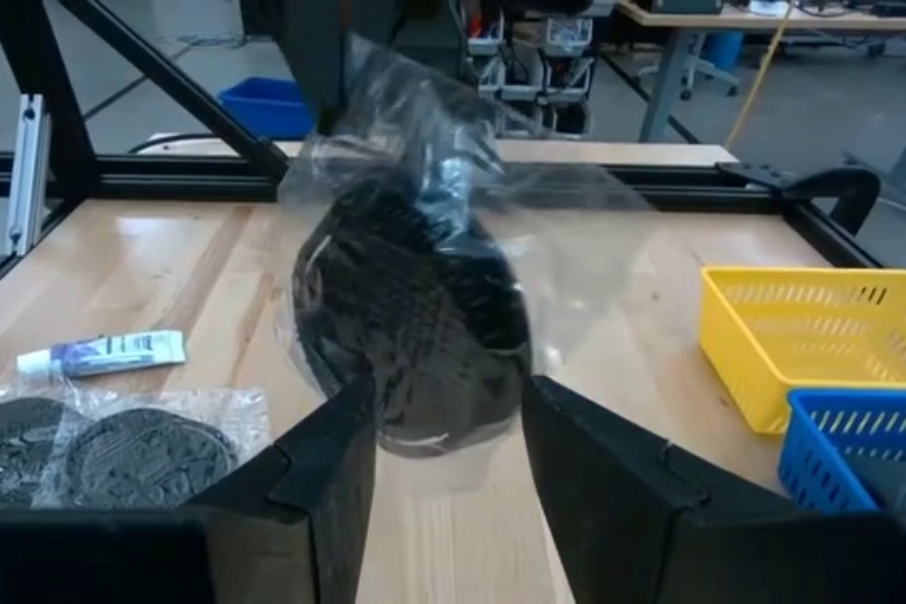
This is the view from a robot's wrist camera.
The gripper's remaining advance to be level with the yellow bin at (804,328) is 0.260 m.
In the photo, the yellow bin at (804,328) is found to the right of the gripper.
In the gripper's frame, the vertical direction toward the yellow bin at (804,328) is down.
